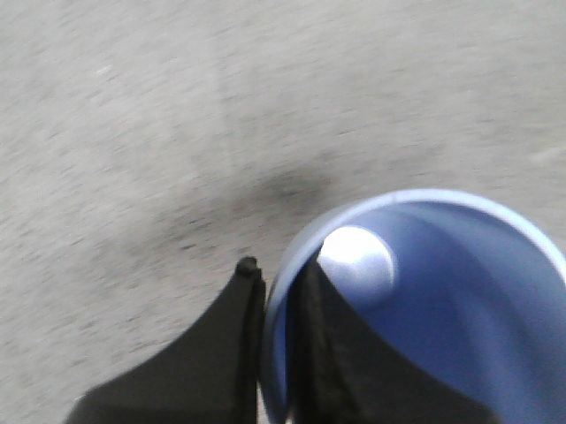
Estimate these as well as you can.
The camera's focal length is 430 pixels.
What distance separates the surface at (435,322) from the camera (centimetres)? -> 16.0
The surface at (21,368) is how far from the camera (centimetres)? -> 24.6
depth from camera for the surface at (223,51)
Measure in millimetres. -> 278
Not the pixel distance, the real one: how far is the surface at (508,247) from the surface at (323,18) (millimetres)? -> 207
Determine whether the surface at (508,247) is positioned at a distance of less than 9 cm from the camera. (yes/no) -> No.
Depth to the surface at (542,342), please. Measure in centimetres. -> 11.8
